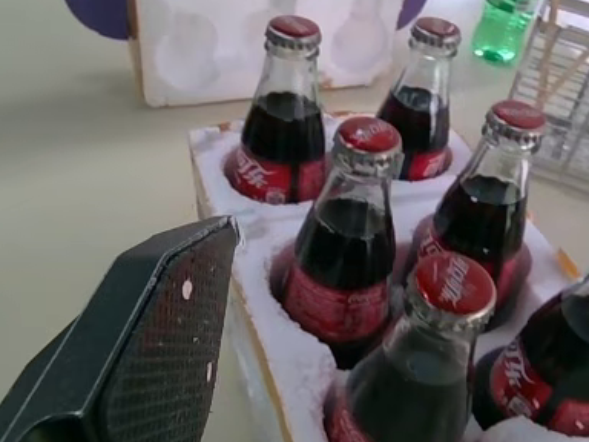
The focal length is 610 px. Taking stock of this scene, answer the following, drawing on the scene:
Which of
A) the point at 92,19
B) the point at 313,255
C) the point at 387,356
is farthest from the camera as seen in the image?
the point at 92,19

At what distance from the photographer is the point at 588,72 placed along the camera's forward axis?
0.49 metres

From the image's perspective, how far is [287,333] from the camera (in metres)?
0.27

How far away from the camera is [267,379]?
26.3 cm

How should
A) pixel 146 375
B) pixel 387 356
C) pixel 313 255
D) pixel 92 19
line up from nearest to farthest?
pixel 146 375
pixel 387 356
pixel 313 255
pixel 92 19

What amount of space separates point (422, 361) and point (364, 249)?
7.2cm

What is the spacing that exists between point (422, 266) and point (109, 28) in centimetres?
40.6

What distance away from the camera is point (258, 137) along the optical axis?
1.089ft

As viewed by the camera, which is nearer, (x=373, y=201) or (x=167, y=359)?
(x=167, y=359)

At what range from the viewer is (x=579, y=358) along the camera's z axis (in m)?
0.23

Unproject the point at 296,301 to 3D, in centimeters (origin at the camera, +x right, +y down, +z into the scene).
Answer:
(0.2, 3.7, 28.5)

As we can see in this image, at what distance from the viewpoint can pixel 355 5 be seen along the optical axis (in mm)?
557

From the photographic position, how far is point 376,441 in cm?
21.5

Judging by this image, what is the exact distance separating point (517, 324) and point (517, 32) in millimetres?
525

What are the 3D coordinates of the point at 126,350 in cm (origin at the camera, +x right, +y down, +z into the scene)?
(-1.7, 1.3, 6.5)

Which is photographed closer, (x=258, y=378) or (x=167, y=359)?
(x=167, y=359)

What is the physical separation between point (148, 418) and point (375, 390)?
0.15 metres

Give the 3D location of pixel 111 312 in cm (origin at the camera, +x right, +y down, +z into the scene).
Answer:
(-2.0, 1.0, 7.0)

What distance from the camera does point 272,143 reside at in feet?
1.08

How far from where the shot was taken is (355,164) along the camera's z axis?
24.4cm

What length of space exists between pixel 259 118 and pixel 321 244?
0.10 meters

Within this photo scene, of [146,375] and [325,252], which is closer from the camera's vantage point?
[146,375]
